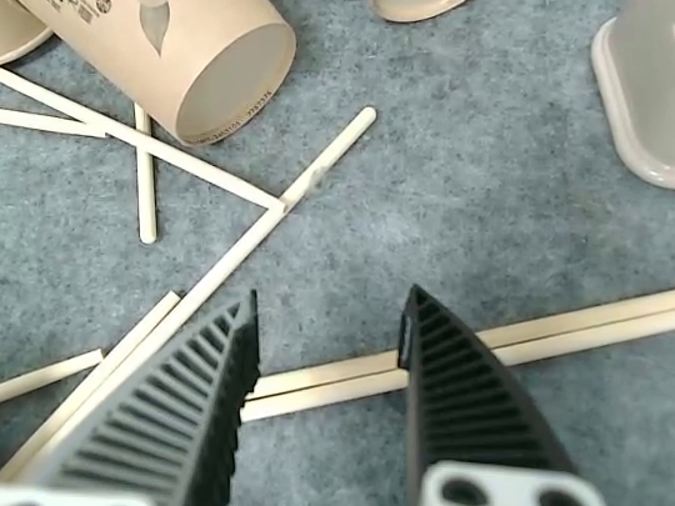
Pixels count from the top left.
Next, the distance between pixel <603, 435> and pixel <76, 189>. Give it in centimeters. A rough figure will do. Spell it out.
Nineteen centimetres
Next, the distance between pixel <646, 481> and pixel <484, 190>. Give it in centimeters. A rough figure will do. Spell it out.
Ten centimetres
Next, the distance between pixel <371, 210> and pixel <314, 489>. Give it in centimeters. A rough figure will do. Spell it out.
Nine centimetres
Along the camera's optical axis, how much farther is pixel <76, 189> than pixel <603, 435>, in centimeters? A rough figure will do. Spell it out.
Four centimetres
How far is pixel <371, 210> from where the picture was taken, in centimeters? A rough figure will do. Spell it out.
Nineteen centimetres
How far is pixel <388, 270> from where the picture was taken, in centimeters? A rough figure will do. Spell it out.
Eighteen centimetres
